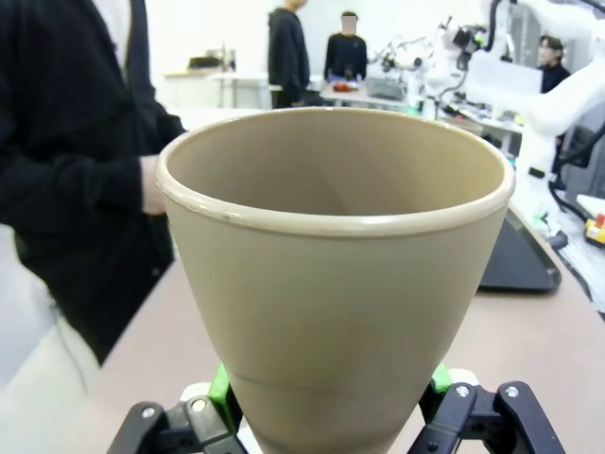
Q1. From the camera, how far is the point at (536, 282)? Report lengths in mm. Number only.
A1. 411

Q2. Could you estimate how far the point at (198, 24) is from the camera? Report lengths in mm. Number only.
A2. 3960

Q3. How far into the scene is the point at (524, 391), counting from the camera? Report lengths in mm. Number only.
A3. 81

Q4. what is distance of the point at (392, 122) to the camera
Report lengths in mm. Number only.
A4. 102

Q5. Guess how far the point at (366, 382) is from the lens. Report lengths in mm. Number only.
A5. 71

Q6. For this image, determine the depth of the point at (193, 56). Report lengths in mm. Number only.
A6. 4201

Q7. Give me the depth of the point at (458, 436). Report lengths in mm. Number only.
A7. 73

